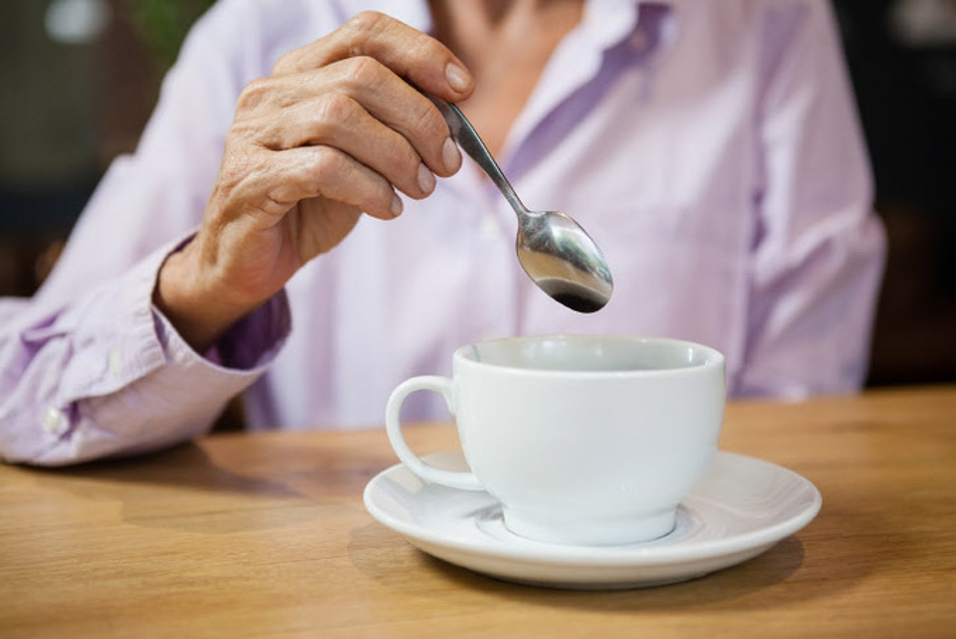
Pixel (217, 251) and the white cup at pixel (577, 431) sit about 23.8 cm from each other.
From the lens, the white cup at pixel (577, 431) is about 51.1 cm away.
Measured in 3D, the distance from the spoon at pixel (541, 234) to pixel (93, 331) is 22.2 cm.
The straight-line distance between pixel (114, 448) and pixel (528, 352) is 22.0 cm.
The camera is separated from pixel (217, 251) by 68.9 cm.
